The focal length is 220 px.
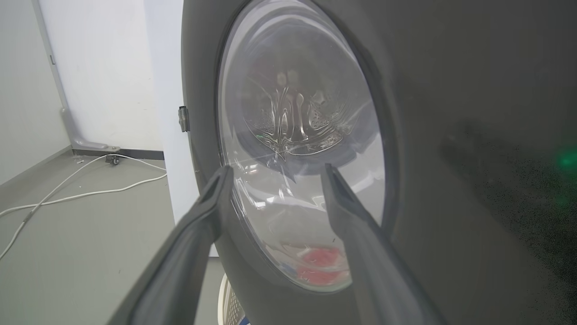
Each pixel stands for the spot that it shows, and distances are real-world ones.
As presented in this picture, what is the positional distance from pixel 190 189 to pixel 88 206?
592 mm

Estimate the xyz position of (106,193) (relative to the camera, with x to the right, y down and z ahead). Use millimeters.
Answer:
(-721, 149, 869)

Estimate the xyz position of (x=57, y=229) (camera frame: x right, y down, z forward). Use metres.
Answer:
(-0.751, 0.242, 0.689)

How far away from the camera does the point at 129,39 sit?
2.805 feet

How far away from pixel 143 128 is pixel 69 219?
472mm

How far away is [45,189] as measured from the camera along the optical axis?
0.84 m

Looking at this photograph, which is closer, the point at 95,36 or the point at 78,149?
the point at 95,36

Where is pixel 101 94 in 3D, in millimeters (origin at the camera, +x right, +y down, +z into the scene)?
(-814, -272, 948)

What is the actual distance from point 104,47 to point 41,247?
2.466 ft

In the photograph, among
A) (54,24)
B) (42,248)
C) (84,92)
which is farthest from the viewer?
(84,92)

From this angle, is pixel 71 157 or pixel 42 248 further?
pixel 71 157

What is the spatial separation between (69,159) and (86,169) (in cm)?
12.7

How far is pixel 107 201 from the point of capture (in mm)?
830

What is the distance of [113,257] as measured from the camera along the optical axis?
631 millimetres

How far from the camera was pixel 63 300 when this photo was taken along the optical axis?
51.0cm

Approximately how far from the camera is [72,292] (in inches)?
20.90

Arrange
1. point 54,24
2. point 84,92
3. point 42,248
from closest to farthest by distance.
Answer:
point 42,248 < point 54,24 < point 84,92

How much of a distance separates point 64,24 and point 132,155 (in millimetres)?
597

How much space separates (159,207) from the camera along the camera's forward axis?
0.83 meters

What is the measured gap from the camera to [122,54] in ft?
2.88

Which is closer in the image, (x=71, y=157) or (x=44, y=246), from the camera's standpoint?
(x=44, y=246)

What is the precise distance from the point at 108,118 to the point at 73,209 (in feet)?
1.43
